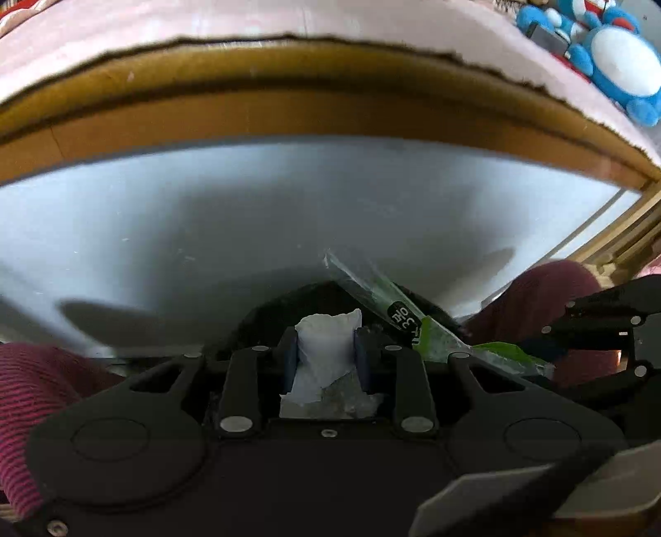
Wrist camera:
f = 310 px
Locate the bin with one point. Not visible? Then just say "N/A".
(314, 297)
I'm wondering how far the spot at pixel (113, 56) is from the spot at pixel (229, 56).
54 millimetres
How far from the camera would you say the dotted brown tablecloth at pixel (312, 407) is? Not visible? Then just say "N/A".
N/A
